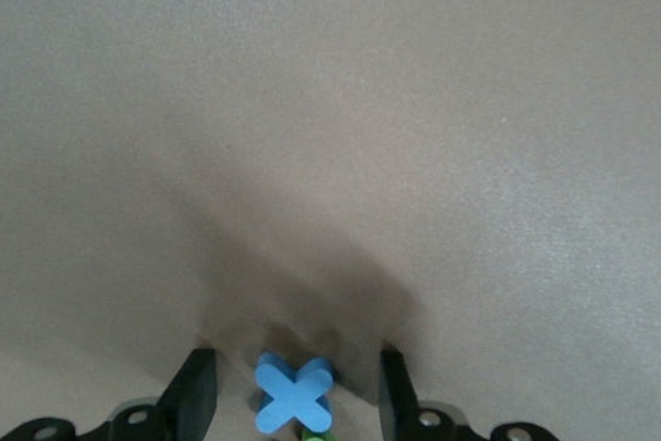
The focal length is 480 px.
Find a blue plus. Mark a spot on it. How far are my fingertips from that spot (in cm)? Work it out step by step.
Where the fingertips would meet: at (295, 391), depth ≈ 16.4 cm
Blue plus: at (294, 393), depth ≈ 14.8 cm
Ahead = object depth - fingertip depth = 14.8 - 16.4 = -1.6 cm
Right of the fingertips ≈ 0.1 cm
Down from the fingertips ≈ -0.6 cm
Distance = √(ahead² + right² + down²) = √((-1.6)² + 0.1² + (-0.6)²) = 1.7 cm
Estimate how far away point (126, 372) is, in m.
0.15
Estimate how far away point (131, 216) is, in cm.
14.5
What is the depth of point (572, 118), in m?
0.14
